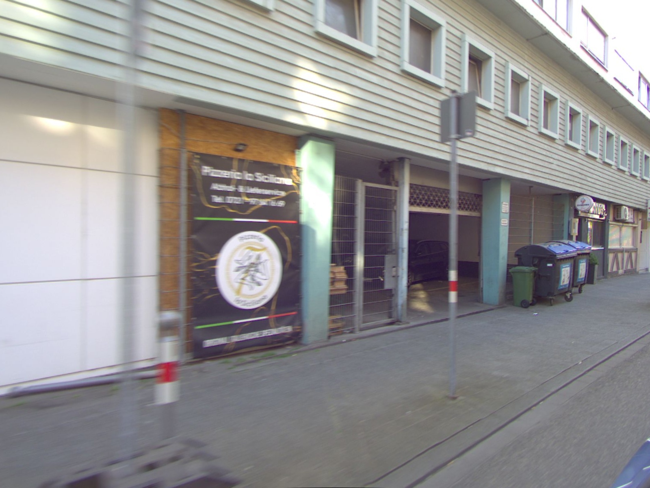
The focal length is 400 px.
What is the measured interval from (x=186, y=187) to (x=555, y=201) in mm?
12398

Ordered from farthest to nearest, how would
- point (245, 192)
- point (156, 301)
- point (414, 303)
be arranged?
1. point (414, 303)
2. point (245, 192)
3. point (156, 301)

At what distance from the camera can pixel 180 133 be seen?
16.1ft

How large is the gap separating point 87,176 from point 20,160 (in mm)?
578

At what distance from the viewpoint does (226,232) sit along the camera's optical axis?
517 centimetres

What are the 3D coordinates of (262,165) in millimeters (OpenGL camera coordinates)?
(-847, 1028, -5492)

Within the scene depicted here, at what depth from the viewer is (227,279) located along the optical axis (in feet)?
17.1

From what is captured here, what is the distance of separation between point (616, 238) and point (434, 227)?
7.52 metres

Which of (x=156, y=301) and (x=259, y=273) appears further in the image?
(x=259, y=273)

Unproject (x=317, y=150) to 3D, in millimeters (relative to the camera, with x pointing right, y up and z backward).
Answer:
(-112, 1328, -5926)

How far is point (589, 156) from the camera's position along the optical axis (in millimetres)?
12892

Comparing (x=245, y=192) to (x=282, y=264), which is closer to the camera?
(x=245, y=192)

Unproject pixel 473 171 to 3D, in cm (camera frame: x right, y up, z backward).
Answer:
(342, 161, -915)

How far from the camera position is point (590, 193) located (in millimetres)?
12376

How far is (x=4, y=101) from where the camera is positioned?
3989 millimetres

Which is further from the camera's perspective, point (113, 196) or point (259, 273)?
point (259, 273)

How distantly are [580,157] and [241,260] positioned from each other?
38.6 feet

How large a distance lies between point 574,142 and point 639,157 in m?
8.36

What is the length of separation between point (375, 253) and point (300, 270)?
164 cm

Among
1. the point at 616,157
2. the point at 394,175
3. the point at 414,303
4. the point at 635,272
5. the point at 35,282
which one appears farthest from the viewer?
the point at 635,272

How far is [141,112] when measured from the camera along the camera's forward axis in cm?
175

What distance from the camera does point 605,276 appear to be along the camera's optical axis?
49.6 ft

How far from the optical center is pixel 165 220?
4.83m
